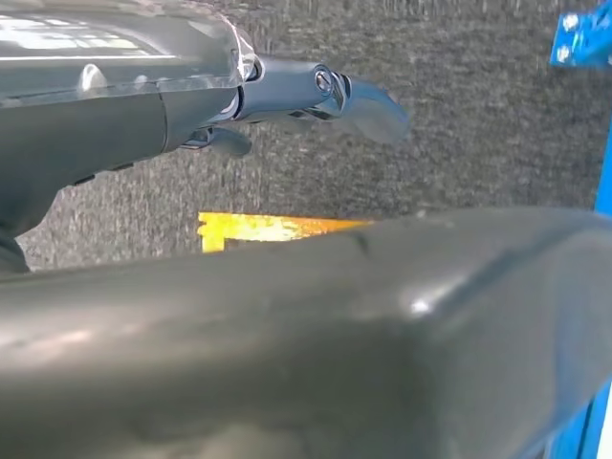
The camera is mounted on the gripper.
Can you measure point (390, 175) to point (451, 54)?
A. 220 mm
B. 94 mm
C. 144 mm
C. 144 mm
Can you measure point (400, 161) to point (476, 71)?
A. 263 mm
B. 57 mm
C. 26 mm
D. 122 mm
D. 122 mm
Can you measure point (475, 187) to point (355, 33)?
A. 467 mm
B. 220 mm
B. 220 mm
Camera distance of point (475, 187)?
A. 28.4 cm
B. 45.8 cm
B. 45.8 cm
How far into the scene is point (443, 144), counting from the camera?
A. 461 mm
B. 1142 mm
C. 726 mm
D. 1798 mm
A. 461 mm
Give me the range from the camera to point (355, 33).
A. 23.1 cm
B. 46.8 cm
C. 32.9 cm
B. 46.8 cm
